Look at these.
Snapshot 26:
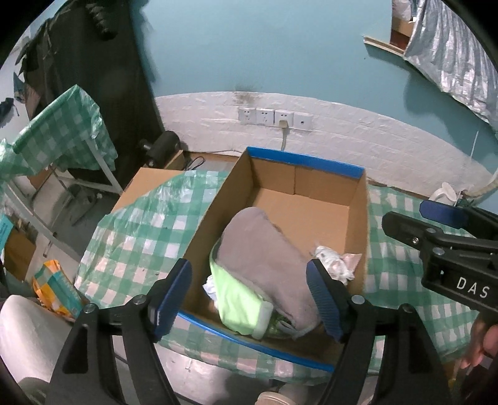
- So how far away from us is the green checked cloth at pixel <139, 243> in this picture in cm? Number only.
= 38.0
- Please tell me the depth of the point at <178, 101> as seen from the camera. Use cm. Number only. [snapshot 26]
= 83.2
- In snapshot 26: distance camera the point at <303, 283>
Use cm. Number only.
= 21.2
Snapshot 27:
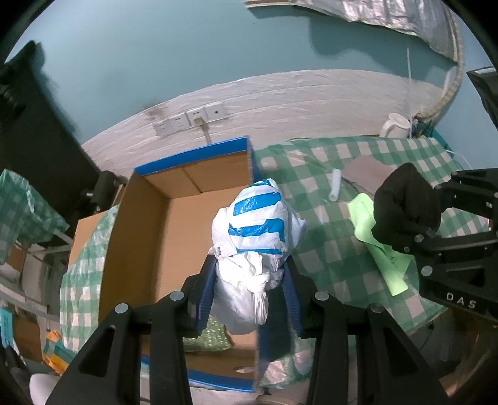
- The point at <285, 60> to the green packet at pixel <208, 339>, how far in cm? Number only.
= 84.1
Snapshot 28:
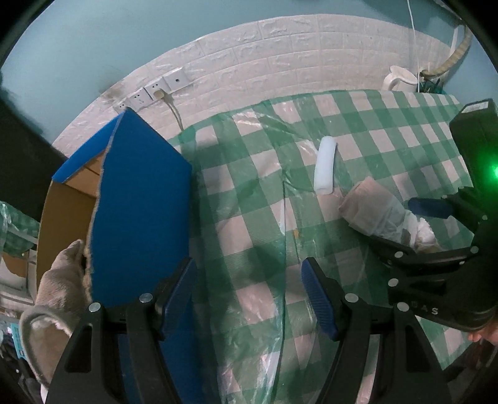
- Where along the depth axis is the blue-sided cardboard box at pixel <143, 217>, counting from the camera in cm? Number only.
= 12.9
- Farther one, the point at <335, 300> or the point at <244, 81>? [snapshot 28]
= point at <244, 81>
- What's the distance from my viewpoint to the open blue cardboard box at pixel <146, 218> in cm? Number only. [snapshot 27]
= 32.6
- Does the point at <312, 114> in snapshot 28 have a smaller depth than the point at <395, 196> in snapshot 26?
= yes
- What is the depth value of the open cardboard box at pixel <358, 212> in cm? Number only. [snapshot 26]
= 28.4
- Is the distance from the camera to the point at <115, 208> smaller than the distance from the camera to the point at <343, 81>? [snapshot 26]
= yes
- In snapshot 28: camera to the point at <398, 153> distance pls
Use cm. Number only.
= 18.9
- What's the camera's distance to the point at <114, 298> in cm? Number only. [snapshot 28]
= 8.4
